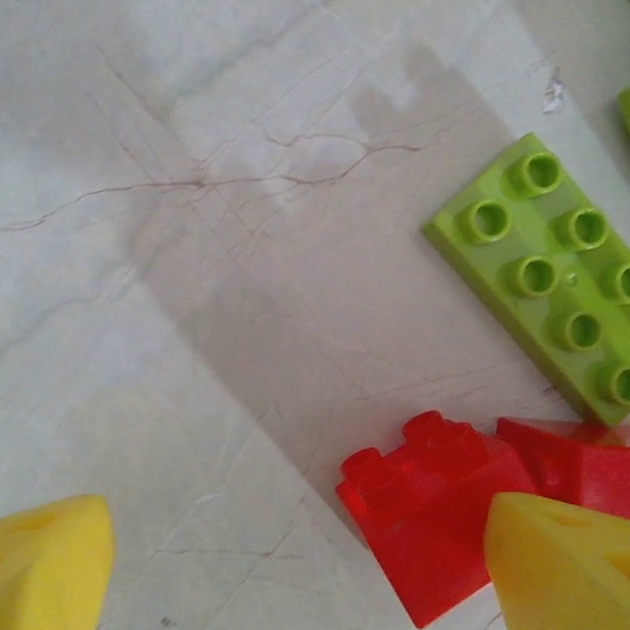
Operator: Determine the lateral and vertical displacement of the end effector required to align it with the long green brick at (573, 279) in the end effector's frame. (in centimeters) Number only. Use signs: + is right and down.
Robot: [6, -3]
Operator: Would a move to the left bring the gripper in line with the small red brick at (431, 517)? Write 1 for yes and 0 for no.
Robot: 0
Operator: What forward distance along the approach axis separates the fingertips from the long green brick at (573, 279) in centimeters? Number only.
Robot: 4
